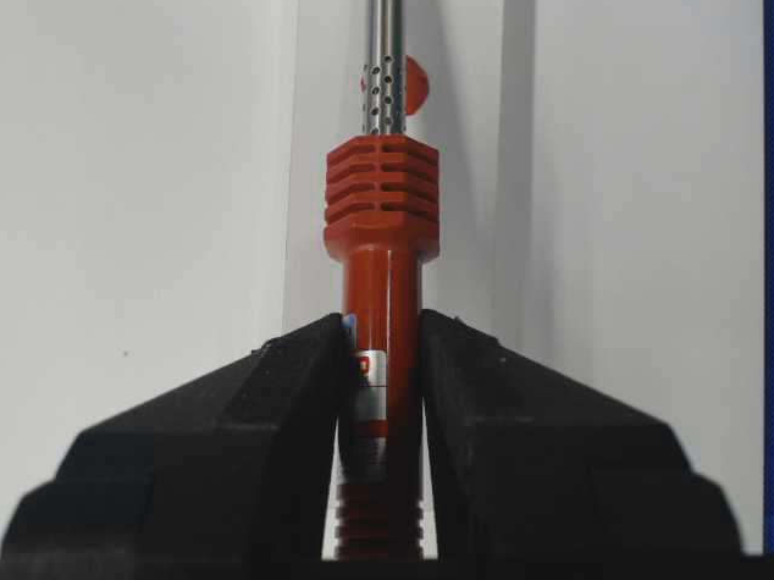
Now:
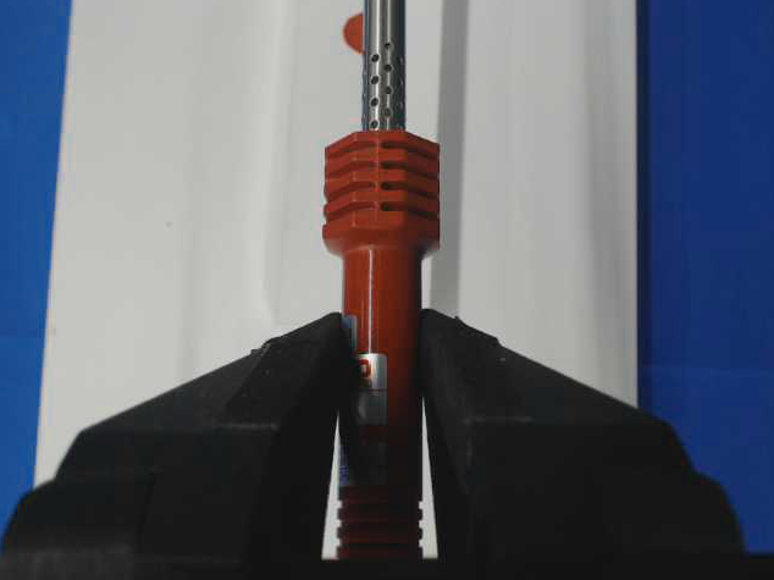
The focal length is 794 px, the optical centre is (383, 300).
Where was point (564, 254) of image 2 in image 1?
[666, 376]
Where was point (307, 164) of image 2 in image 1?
[312, 268]
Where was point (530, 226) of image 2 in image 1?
[619, 338]
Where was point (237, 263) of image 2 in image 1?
hidden
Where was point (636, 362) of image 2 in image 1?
[763, 521]
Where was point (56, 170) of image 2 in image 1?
out of view
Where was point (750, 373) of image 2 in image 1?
out of view
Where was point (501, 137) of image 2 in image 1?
[578, 214]
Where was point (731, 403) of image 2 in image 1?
out of view
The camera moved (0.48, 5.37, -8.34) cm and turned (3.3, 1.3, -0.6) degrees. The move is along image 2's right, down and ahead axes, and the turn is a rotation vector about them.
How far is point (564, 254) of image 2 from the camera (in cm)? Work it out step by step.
Same point in image 1: (666, 376)
Lens distortion: small
Corrected for the turn = (666, 376) rotated by (-3.3, -1.3, 0.6) degrees = (647, 425)
Disparity in y = 425 - 254 = 171 px
Pixels from centre = 425 - 300 = 125 px
Depth = (focal length × move down - pixels from centre × move ahead) / disparity = (794 × 5.37 - 125 × (-8.34)) / 171 = (4263.78 - (-1042.5)) / 171 = 5306.28 / 171 = 31.0 cm
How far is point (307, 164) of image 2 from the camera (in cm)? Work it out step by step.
Same point in image 1: (312, 268)
Lens distortion: small
Corrected for the turn = (312, 268) rotated by (-3.3, -1.3, 0.6) degrees = (294, 313)
Disparity in y = 313 - 164 = 149 px
Pixels from centre = 313 - 300 = 13 px
Depth = (focal length × move down - pixels from centre × move ahead) / disparity = (794 × 5.37 - 13 × (-8.34)) / 149 = (4263.78 - (-108.42)) / 149 = 4372.2 / 149 = 29.3 cm
